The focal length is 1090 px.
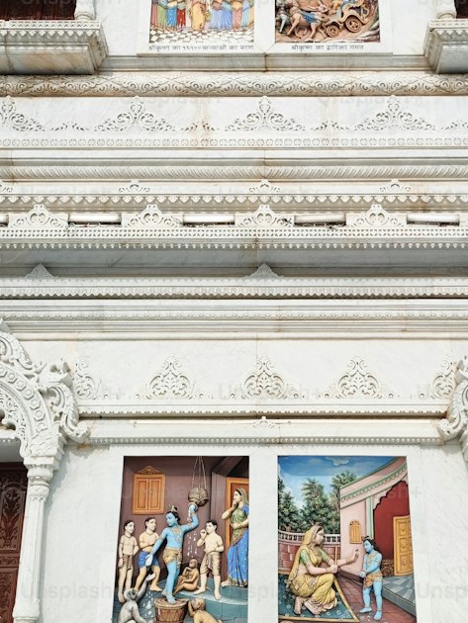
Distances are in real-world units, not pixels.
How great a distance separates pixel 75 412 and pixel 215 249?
1934 millimetres

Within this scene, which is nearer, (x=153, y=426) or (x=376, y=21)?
(x=153, y=426)

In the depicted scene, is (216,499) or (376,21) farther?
(376,21)

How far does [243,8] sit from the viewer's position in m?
11.6

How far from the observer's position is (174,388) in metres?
9.70

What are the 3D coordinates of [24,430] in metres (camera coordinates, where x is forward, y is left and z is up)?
(9.37, 1.77, -1.00)

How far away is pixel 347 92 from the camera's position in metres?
11.2

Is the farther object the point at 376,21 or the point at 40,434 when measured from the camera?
the point at 376,21

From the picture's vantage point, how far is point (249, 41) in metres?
11.4

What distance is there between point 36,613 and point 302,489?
2.36 meters

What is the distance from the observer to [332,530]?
921 cm

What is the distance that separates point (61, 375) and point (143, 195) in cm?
198

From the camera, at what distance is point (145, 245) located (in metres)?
10.0

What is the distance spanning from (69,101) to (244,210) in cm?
235

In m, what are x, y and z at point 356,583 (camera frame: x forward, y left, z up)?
(9.07, -1.01, -2.23)

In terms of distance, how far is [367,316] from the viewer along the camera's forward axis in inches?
389

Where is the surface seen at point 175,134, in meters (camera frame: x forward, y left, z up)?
(11.05, 0.60, 1.81)

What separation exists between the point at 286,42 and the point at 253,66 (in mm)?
460

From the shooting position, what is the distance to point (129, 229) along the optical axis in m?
10.0

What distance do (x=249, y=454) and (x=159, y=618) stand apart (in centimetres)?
151

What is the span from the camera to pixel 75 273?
1022cm
